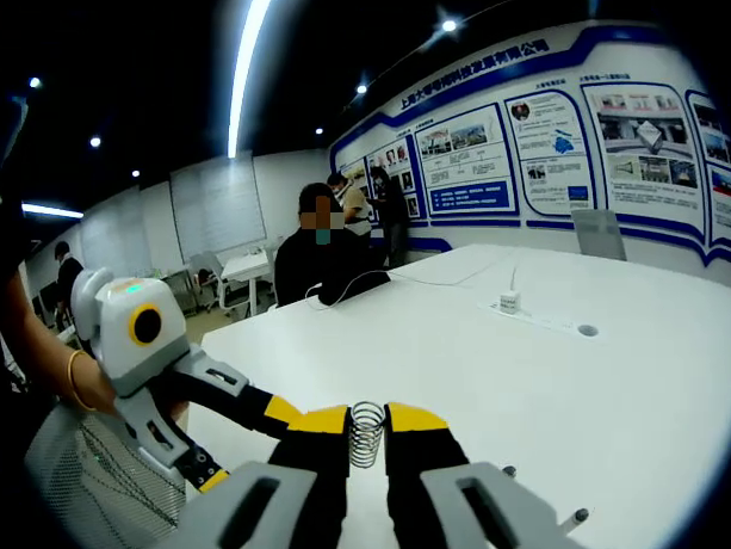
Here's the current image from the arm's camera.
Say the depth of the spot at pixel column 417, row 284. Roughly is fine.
approx. 0.7 m

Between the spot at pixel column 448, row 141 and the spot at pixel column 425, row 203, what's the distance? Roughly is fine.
approx. 0.9 m

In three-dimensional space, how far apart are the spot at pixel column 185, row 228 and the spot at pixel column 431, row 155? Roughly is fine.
approx. 4.1 m

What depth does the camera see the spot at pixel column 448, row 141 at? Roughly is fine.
approx. 2.3 m

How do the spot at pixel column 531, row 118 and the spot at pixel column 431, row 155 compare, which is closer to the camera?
the spot at pixel column 531, row 118

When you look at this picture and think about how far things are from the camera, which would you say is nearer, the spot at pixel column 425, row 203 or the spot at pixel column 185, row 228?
the spot at pixel column 425, row 203

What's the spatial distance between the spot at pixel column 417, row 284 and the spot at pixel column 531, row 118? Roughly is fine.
approx. 2.0 m

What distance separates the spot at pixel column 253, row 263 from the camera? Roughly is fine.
approx. 2.1 m

